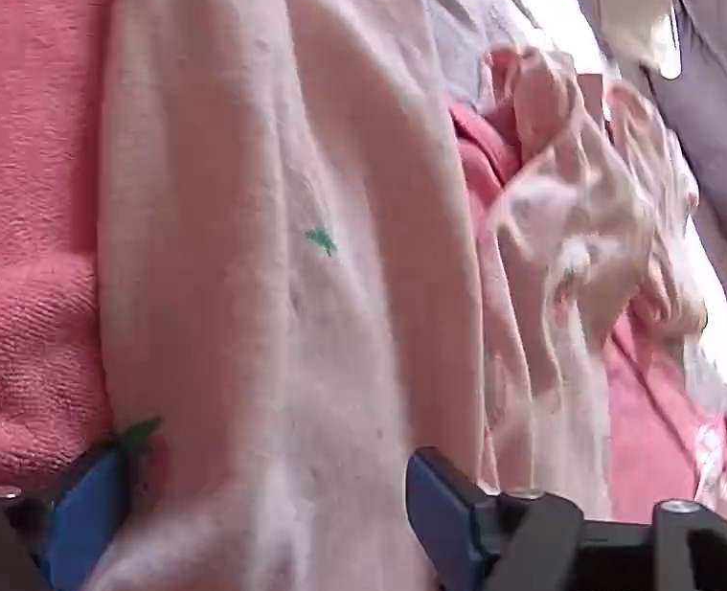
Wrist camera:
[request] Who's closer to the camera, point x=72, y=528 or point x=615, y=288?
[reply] point x=72, y=528
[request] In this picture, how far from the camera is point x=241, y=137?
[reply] approximately 16.1 cm
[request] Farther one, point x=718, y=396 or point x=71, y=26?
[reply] point x=718, y=396
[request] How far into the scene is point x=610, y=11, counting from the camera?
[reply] approximately 73.1 cm
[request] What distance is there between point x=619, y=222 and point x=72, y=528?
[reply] approximately 38.8 cm
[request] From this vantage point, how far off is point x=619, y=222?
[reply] approximately 42.2 cm
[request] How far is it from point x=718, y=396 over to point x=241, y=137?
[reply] approximately 84.6 cm
